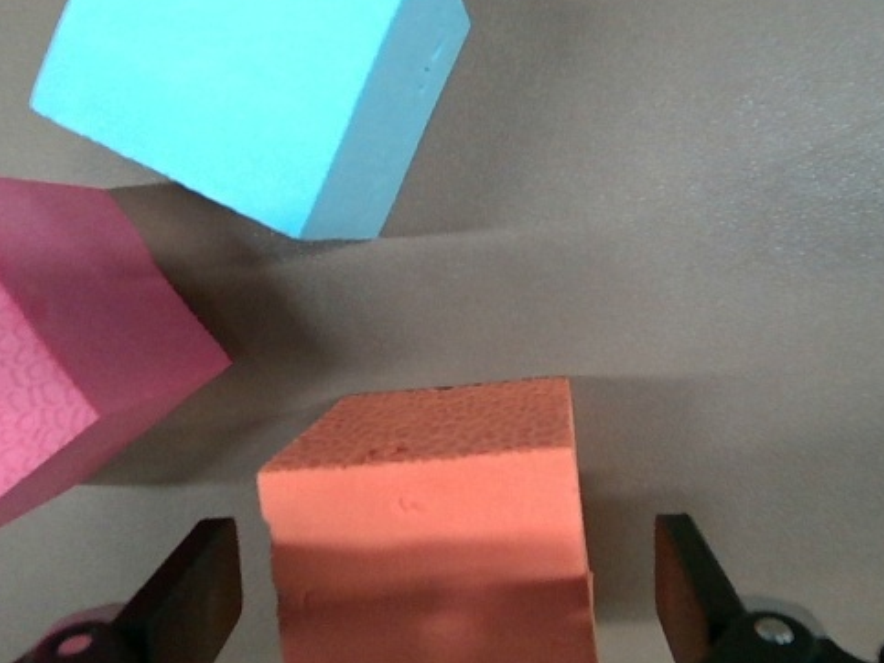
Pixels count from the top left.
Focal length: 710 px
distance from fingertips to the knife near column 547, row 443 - no knife in this image
the orange block near column 427, row 543 z distance from camera - 126 millimeters
